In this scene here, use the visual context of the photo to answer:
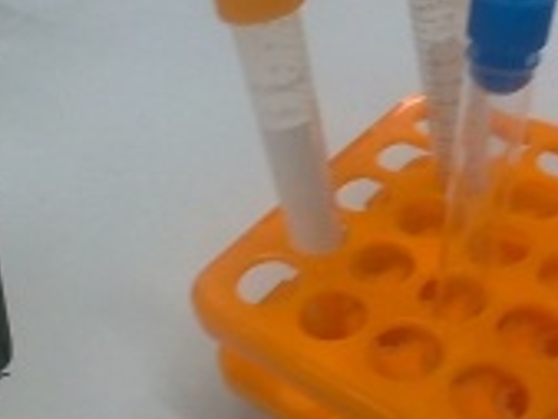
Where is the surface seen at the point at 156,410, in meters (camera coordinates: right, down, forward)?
(-0.039, 0.064, 0.229)

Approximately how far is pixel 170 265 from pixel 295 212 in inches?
3.90

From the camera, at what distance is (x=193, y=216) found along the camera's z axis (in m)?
0.30

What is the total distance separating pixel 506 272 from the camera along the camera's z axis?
0.613ft

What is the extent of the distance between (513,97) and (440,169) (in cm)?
7.2

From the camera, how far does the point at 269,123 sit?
18.0cm

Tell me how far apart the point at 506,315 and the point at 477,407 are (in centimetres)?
2.7

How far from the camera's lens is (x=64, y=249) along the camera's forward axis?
0.30 metres

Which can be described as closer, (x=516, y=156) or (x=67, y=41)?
(x=516, y=156)

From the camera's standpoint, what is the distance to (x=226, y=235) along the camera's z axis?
0.949 feet

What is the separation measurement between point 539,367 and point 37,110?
310 millimetres

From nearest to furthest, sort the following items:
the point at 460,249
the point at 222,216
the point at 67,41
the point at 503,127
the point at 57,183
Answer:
the point at 503,127
the point at 460,249
the point at 222,216
the point at 57,183
the point at 67,41

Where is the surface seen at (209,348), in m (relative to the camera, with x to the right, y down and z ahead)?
(-0.023, 0.048, 0.245)

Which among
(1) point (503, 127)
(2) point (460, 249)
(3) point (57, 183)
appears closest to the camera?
(1) point (503, 127)

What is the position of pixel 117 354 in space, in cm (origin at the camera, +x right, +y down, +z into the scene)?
(-5.6, 5.1, 25.0)

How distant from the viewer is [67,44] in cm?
44.8

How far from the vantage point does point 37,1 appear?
1.663 ft

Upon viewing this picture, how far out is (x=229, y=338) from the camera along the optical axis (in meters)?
0.19

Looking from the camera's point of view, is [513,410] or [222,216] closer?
[513,410]

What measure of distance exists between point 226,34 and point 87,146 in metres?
0.12

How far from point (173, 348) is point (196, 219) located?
68mm

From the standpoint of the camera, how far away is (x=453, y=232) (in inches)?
6.71

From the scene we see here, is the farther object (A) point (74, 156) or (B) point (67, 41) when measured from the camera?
(B) point (67, 41)
